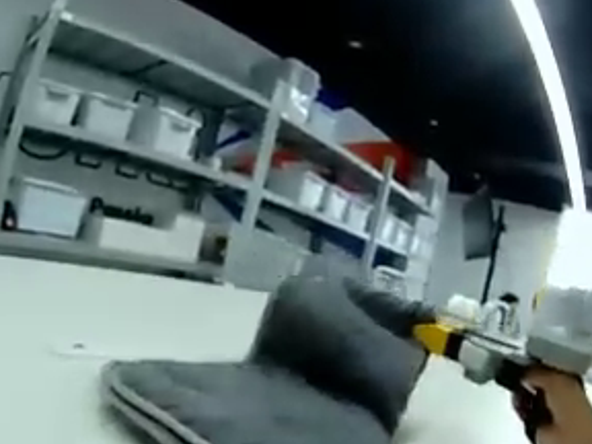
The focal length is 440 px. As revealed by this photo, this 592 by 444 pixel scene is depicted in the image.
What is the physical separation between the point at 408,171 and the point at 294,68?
284.9 centimetres

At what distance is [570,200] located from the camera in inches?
203.48

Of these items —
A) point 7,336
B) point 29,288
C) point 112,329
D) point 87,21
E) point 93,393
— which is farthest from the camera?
point 87,21

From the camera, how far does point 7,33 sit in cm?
201.7

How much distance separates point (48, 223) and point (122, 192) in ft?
2.451

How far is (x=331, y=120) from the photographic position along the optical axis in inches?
135.06

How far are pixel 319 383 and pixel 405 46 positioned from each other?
3.407m

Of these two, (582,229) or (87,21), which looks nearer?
(87,21)

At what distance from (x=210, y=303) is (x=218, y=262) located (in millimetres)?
2103

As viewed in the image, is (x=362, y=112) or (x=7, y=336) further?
(x=362, y=112)

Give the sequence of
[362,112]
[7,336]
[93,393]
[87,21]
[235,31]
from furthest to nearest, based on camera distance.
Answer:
[362,112] > [235,31] > [87,21] > [7,336] > [93,393]

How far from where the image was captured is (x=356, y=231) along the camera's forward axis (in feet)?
12.388

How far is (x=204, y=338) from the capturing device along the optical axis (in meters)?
0.549

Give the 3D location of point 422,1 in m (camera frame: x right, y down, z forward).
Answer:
(0.897, -1.525, 2.613)

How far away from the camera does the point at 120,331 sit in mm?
472

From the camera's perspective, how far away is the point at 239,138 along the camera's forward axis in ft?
11.250

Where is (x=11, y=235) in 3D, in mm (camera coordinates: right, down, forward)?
(-1333, 4, 1763)

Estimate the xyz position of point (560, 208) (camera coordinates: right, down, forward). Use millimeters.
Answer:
(3771, -410, 5421)

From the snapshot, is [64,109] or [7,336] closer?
[7,336]

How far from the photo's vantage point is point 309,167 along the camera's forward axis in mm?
4135

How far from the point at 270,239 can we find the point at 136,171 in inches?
40.10

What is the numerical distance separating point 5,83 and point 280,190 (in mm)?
2088

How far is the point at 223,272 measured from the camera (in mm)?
2332
